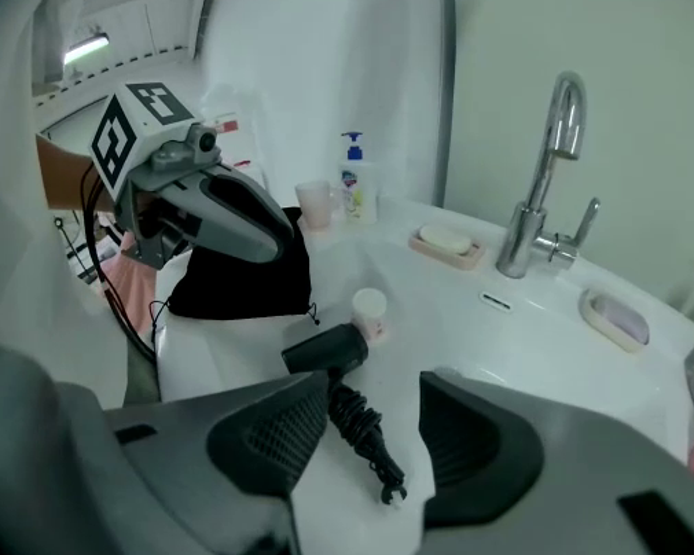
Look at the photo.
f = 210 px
(1) how far apart the surface at [463, 197] and the surface at [311, 193]
Report lengths in metres. Answer in JSON.
Solution: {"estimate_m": 0.370}
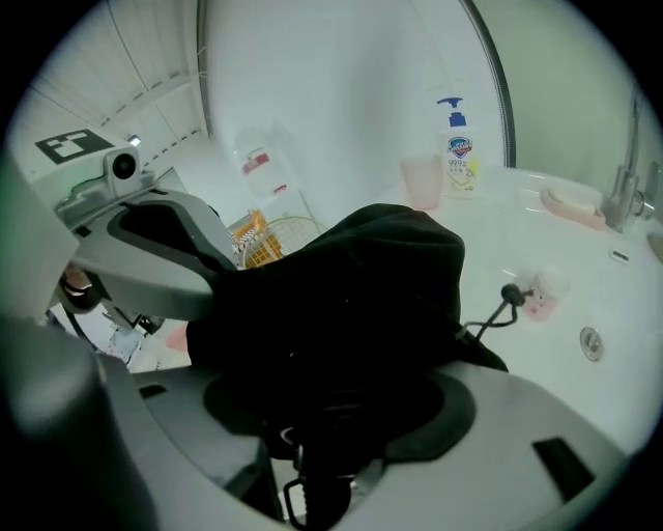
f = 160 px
(2) how far apart the surface at [272, 187] and the surface at [297, 196]
Report lengths in metres. Answer in JSON.
Solution: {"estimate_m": 0.182}
